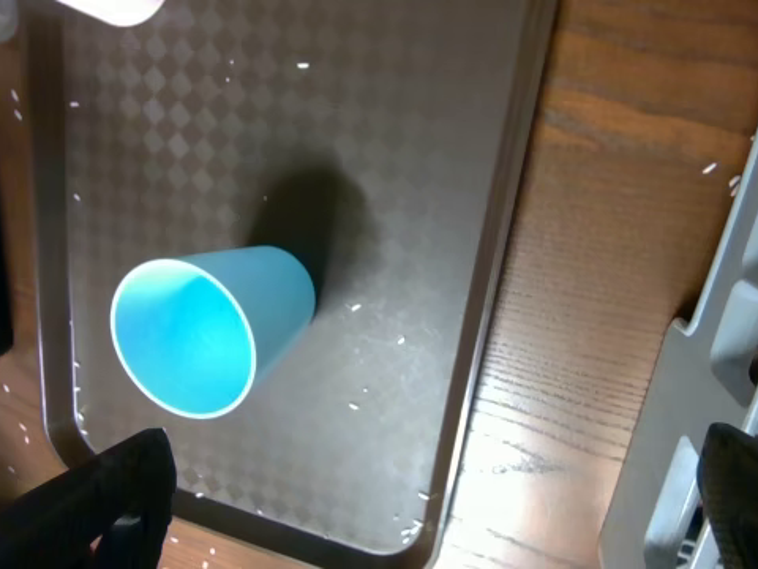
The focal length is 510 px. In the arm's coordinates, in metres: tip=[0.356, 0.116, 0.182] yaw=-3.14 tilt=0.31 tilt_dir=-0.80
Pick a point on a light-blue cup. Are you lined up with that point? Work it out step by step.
Light-blue cup: at (210, 308)
Going straight down, the gripper lands at: (517, 274)
Offset right in the image ≈ -0.170 m
Offset up in the image ≈ -0.023 m
Image right, in the arm's axes = (cos(yaw), sin(yaw)) = (cos(-3.14), sin(-3.14)) = (-1.000, -0.002)
Image up, in the arm's axes = (-sin(yaw), cos(yaw)) = (0.002, -1.000)
Move = offset right × image right + offset up × image up = -0.170 × (-1.000, -0.002) + (-0.023) × (0.002, -1.000) = (0.170, 0.023) m
New position = tip + move = (0.356, 0.116) + (0.170, 0.023) = (0.526, 0.139) m
Distance to move = √(0.170² + 0.023²) = 0.172 m
Lined up (within 0.02 m)? 0.172 ≥ 0.02, so no
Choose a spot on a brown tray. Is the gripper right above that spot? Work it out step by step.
Brown tray: at (308, 127)
Going straight down, the gripper lands at: (517, 274)
Offset right in the image ≈ -0.117 m
Offset up in the image ≈ 0.078 m
Image right, in the arm's axes = (cos(yaw), sin(yaw)) = (cos(-3.14), sin(-3.14)) = (-1.000, -0.002)
Image up, in the arm's axes = (-sin(yaw), cos(yaw)) = (0.002, -1.000)
Move = offset right × image right + offset up × image up = -0.117 × (-1.000, -0.002) + 0.078 × (0.002, -1.000) = (0.117, -0.078) m
New position = tip + move = (0.356, 0.116) + (0.117, -0.078) = (0.473, 0.038) m
Distance to move = √(0.117² + (-0.078)²) = 0.141 m
Lined up (within 0.02 m)? 0.141 ≥ 0.02, so no
